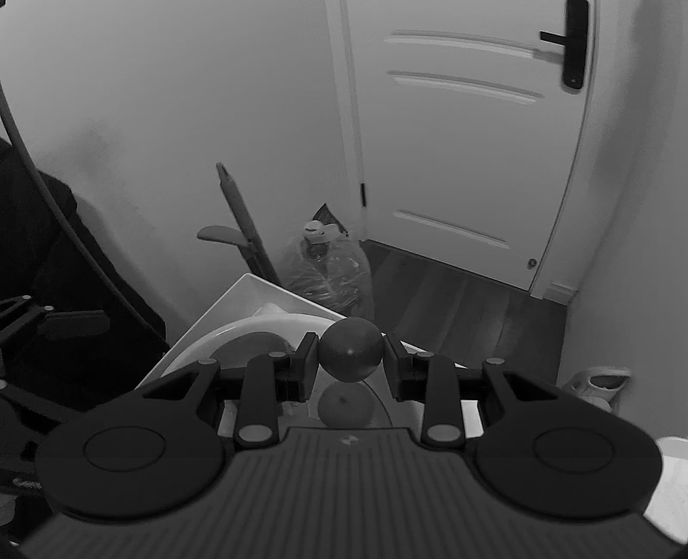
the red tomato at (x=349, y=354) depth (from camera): 12.4 cm.
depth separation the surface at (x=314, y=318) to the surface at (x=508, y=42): 40.2 cm.
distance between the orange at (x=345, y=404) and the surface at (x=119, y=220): 61.5 cm.
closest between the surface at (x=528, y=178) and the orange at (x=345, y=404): The orange at (x=345, y=404).
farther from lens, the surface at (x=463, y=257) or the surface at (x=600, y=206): The surface at (x=463, y=257).
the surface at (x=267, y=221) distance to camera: 96.3 cm.
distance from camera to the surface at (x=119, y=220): 53.7 cm.
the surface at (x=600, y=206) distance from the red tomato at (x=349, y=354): 106.3 cm.
